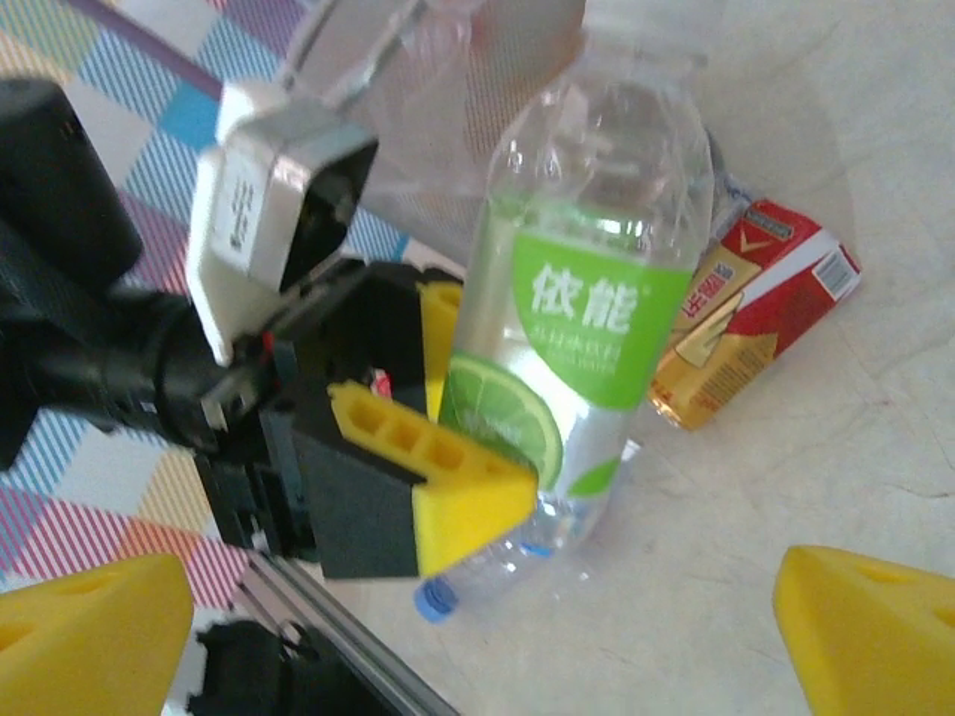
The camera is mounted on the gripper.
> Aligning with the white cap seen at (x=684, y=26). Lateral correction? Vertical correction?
right 45 millimeters, up 82 millimeters
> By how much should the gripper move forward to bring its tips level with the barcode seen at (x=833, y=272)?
248 millimeters
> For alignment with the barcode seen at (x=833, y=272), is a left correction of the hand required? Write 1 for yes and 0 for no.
0
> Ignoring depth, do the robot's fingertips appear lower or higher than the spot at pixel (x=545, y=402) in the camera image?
lower
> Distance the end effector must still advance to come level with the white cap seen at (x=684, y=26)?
80 millimeters
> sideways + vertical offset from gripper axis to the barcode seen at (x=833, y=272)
right 201 millimeters, down 27 millimeters
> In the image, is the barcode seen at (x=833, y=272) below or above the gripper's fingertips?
above
